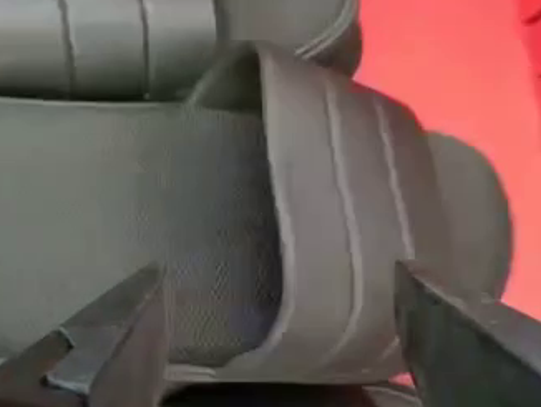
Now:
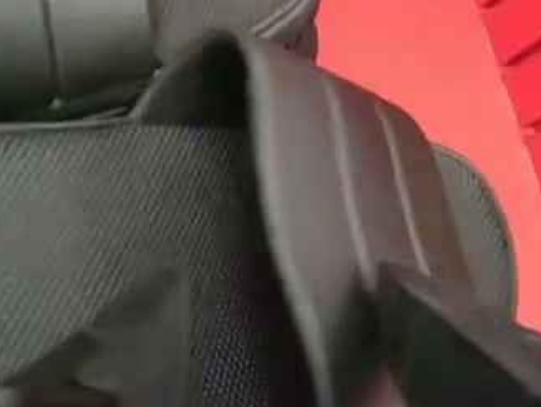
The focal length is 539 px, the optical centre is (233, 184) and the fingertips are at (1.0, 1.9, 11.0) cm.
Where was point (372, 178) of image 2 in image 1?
[366, 168]
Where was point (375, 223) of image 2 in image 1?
[367, 207]
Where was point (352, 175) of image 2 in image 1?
[347, 164]
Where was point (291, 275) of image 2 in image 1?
[287, 243]
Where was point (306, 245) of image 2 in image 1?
[302, 221]
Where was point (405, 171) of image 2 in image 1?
[393, 160]
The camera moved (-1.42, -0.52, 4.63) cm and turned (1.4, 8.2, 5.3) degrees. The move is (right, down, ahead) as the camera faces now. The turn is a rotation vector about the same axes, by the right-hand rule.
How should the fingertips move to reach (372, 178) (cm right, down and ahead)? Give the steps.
In image 1: (366, 168)
Lens distortion: small
Corrected for the turn = (366, 168) rotated by (-1.4, -8.2, -5.3) degrees = (285, 173)
Shift in x = 285 − 372 = -87 px
Pixels from centre = 285 − 233 = 52 px
Depth = (focal length × move right − pixels from centre × move ahead) ÷ shift = (539 × (-1.42) − 52 × 4.63) ÷ (-87) = (-765.38 − 240.76) ÷ (-87) = -1006.14 ÷ (-87) = 11.6 cm
Right of the camera = (x − centre x) × depth ÷ focal length = (372 − 233) × 11.6 ÷ 539 = 3.0 cm
Down from the camera = (y − centre y) × depth ÷ focal length = (178 − 184) × 11.6 ÷ 539 = -0.1 cm
From the fingertips = (right, down, depth) − fingertips = (3.0, -0.1, 11.6) − (1.0, 1.9, 11.0) = (2.0, -2.0, 0.6) cm
Between the fingers? maybe
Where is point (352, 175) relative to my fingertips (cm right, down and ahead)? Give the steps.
In image 1: (347, 164)
Lens distortion: small
Corrected for the turn = (347, 164) rotated by (-1.4, -8.2, -5.3) degrees = (267, 171)
Shift in x = 267 − 352 = -85 px
Pixels from centre = 267 − 233 = 34 px
Depth = (focal length × move right − pixels from centre × move ahead) ÷ shift = (539 × (-1.42) − 34 × 4.63) ÷ (-85) = (-765.38 − 157.42) ÷ (-85) = -922.8 ÷ (-85) = 10.9 cm
Right of the camera = (x − centre x) × depth ÷ focal length = (352 − 233) × 10.9 ÷ 539 = 2.4 cm
Down from the camera = (y − centre y) × depth ÷ focal length = (175 − 184) × 10.9 ÷ 539 = -0.2 cm
From the fingertips = (right, down, depth) − fingertips = (2.4, -0.2, 10.9) − (1.0, 1.9, 11.0) = (1.4, -2.1, -0.1) cm
Between the fingers? no
